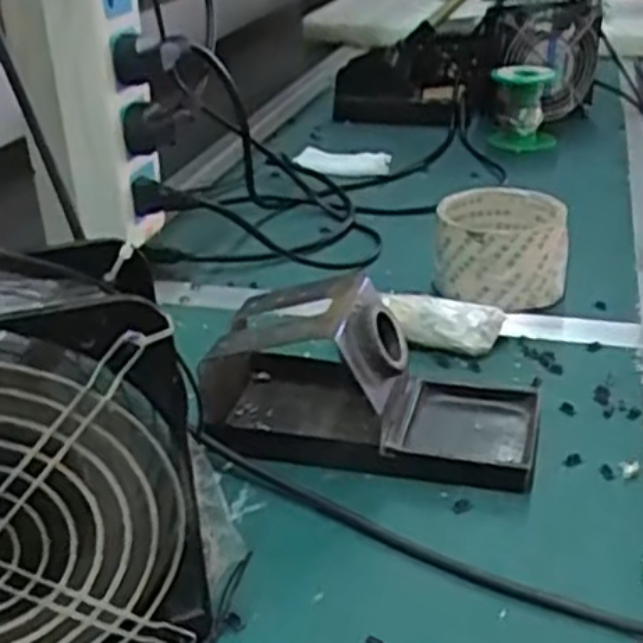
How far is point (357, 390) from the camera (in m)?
0.402
